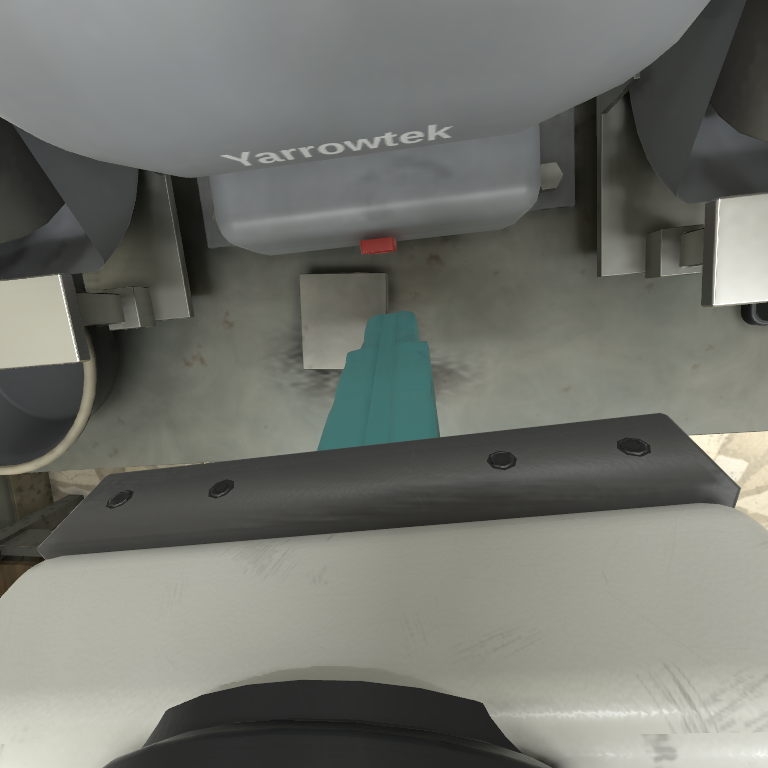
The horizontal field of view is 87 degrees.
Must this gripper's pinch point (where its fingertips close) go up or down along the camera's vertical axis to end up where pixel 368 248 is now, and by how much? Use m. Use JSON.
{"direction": "up", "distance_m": 0.043}

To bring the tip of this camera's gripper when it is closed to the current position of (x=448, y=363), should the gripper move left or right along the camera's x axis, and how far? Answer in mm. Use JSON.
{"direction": "right", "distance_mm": 34}

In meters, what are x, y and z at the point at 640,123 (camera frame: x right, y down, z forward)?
(0.106, -0.108, 0.167)

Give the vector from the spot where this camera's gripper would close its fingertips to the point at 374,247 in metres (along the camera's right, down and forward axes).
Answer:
(-0.010, -0.044, 0.008)

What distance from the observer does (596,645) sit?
41mm

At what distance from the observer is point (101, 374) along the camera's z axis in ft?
0.78

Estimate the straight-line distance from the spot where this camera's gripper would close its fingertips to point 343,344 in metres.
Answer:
0.06

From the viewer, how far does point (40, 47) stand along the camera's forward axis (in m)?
0.08

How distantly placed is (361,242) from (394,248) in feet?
0.05

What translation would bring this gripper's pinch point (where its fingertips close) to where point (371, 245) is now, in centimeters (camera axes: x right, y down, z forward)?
(-1.1, -4.5, 0.8)

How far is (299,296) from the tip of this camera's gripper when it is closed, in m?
0.09

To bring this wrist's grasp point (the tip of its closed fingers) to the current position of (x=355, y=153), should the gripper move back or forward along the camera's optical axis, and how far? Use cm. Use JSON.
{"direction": "back", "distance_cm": 6.6}

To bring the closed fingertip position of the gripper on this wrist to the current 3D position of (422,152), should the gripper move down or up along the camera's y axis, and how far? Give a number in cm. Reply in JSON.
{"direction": "up", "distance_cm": 7.6}

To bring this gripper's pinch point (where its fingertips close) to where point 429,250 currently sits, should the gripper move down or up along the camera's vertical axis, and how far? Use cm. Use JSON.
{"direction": "up", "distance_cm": 5.6}

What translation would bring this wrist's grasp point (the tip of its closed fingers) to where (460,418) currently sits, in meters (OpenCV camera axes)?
(0.042, 0.042, 0.065)

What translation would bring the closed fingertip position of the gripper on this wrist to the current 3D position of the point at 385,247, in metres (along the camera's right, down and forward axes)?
(-0.004, -0.044, 0.008)

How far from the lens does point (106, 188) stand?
6.97 inches

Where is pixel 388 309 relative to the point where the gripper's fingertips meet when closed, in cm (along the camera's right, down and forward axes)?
(-0.2, -2.3, 5.7)
